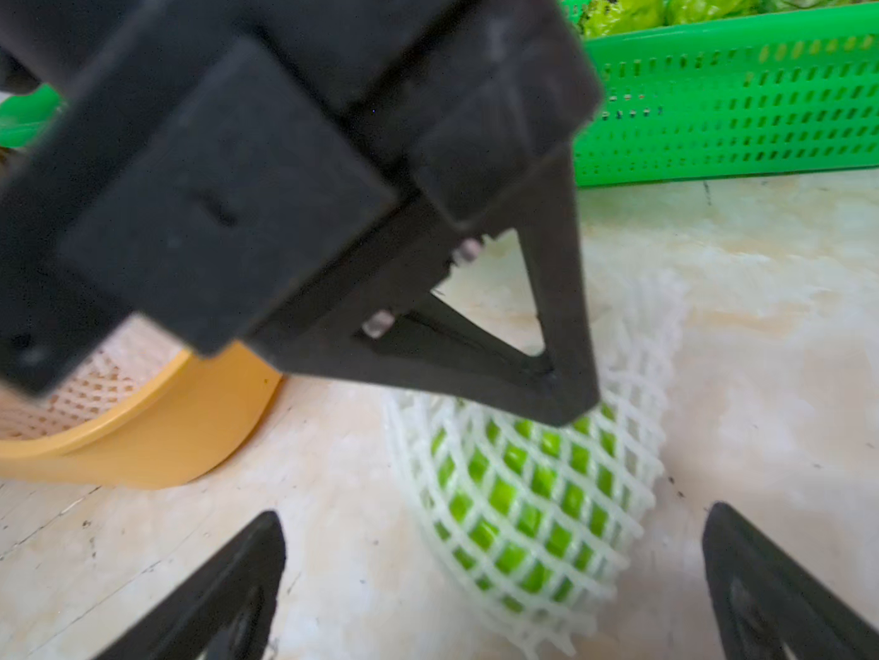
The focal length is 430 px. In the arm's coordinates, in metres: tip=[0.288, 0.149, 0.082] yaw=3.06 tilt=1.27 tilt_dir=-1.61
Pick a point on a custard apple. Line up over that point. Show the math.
Custard apple: at (505, 554)
Spot straight below the gripper: (504, 579)
Gap right in the picture ≈ 0.001 m
Gap up in the picture ≈ 0.006 m
Picture right, in the arm's axes = (cos(yaw), sin(yaw)) = (cos(3.06), sin(3.06)) = (-0.997, 0.082)
Picture up, in the arm's axes = (-sin(yaw), cos(yaw)) = (-0.082, -0.997)
Move = gap right * picture right + gap up * picture up = 0.001 * (-0.997, 0.082) + 0.006 * (-0.082, -0.997) = (-0.001, -0.006) m
Target = tip + move = (0.288, 0.149) + (-0.001, -0.006) = (0.287, 0.143) m
Length of the move = sqrt((-0.001)^2 + (-0.006)^2) = 0.006 m
Already lined up (within 0.02 m)? 0.006 < 0.02, so yes
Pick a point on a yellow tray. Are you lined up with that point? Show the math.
Yellow tray: at (170, 443)
Spot straight below the gripper: (504, 579)
Gap right in the picture ≈ -0.132 m
Gap up in the picture ≈ 0.049 m
Picture right, in the arm's axes = (cos(yaw), sin(yaw)) = (cos(3.06), sin(3.06)) = (-0.997, 0.082)
Picture up, in the arm's axes = (-sin(yaw), cos(yaw)) = (-0.082, -0.997)
Move = gap right * picture right + gap up * picture up = -0.132 * (-0.997, 0.082) + 0.049 * (-0.082, -0.997) = (0.128, -0.060) m
Target = tip + move = (0.288, 0.149) + (0.128, -0.060) = (0.416, 0.089) m
Length of the move = sqrt(0.128^2 + (-0.060)^2) = 0.141 m
Lined up (within 0.02 m)? 0.141 >= 0.02, so no
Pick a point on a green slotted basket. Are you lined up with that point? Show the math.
Green slotted basket: at (794, 89)
Spot straight below the gripper: (504, 579)
Gap right in the picture ≈ 0.159 m
Gap up in the picture ≈ 0.194 m
Picture right, in the arm's axes = (cos(yaw), sin(yaw)) = (cos(3.06), sin(3.06)) = (-0.997, 0.082)
Picture up, in the arm's axes = (-sin(yaw), cos(yaw)) = (-0.082, -0.997)
Move = gap right * picture right + gap up * picture up = 0.159 * (-0.997, 0.082) + 0.194 * (-0.082, -0.997) = (-0.174, -0.180) m
Target = tip + move = (0.288, 0.149) + (-0.174, -0.180) = (0.114, -0.031) m
Length of the move = sqrt((-0.174)^2 + (-0.180)^2) = 0.250 m
Lined up (within 0.02 m)? 0.250 >= 0.02, so no
